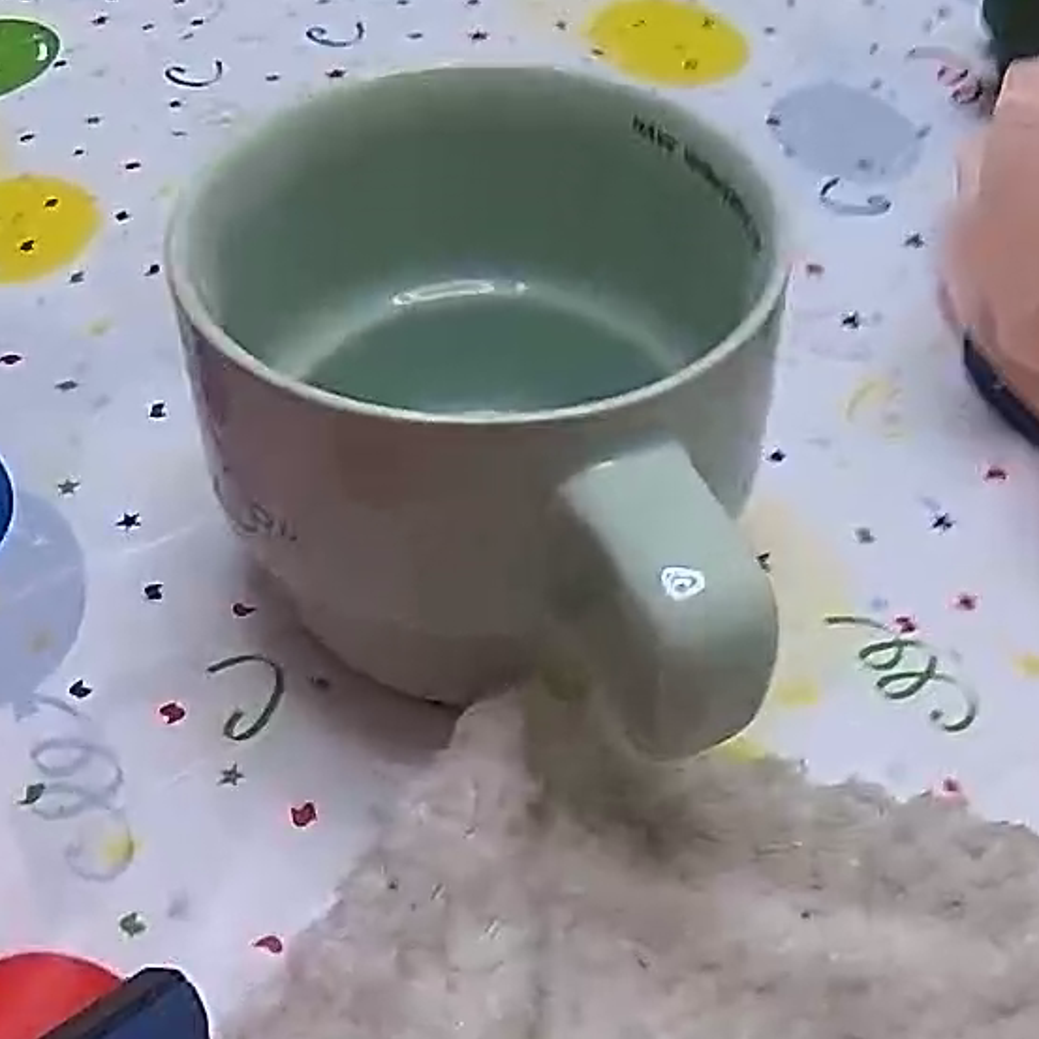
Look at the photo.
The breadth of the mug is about 0.075 metres.
